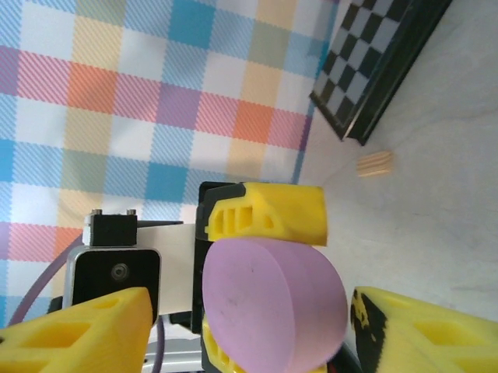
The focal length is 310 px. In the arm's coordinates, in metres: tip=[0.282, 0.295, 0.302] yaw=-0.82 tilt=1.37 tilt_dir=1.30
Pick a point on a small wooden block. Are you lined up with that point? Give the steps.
Small wooden block: pixel (377, 163)
Going straight down, the gripper lands at: (250, 302)
Offset right in the picture ≈ -0.185 m (measured parallel to the ground, though from here the point appears right of the landing spot)
Offset up in the picture ≈ 0.243 m
Picture right, in the arm's axes = (cos(yaw), sin(yaw)) = (cos(-0.82), sin(-0.82)) = (0.682, -0.731)
Picture up, in the arm's axes = (-sin(yaw), cos(yaw)) = (0.731, 0.682)
Move = offset right * picture right + offset up * picture up = -0.185 * (0.682, -0.731) + 0.243 * (0.731, 0.682) = (0.051, 0.301) m
Target = tip + move = (0.282, 0.295) + (0.051, 0.301) = (0.333, 0.596) m
Distance to move = sqrt(0.051^2 + 0.301^2) = 0.305 m
Lined up (within 0.02 m)? 0.305 >= 0.02, so no
